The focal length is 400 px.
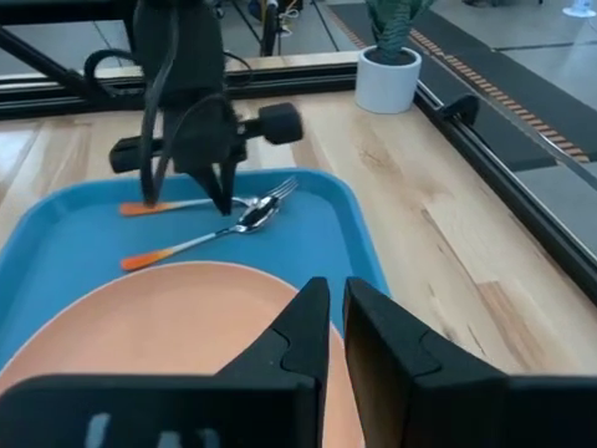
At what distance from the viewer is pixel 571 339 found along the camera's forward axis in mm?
341

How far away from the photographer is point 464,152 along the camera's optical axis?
1.797 feet

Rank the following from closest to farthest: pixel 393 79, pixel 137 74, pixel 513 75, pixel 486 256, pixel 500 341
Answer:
pixel 500 341, pixel 486 256, pixel 393 79, pixel 137 74, pixel 513 75

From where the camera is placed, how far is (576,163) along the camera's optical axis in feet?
7.18

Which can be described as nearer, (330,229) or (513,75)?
(330,229)

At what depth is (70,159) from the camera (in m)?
0.53

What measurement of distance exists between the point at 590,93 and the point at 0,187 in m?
3.45

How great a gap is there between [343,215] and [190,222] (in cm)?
16.5

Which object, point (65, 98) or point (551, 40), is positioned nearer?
point (65, 98)

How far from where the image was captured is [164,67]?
26.8cm

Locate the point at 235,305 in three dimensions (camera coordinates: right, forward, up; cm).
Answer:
(-5.5, 35.3, -7.1)

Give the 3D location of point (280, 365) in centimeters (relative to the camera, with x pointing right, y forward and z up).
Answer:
(-0.3, 6.2, -2.2)

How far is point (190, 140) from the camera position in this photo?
1.029 ft

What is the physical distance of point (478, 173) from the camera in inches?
20.41

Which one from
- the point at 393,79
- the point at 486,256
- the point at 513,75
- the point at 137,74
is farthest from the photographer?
the point at 513,75

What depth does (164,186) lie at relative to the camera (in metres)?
0.46

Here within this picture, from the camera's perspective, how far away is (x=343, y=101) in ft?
2.22

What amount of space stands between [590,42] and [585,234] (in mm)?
2743

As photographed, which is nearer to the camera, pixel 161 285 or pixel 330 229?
pixel 161 285

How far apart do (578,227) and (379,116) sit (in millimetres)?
1633

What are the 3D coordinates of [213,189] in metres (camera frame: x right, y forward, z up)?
(-0.086, 0.409, 0.034)

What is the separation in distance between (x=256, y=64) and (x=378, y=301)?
29.86 inches

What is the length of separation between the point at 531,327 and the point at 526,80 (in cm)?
323.6
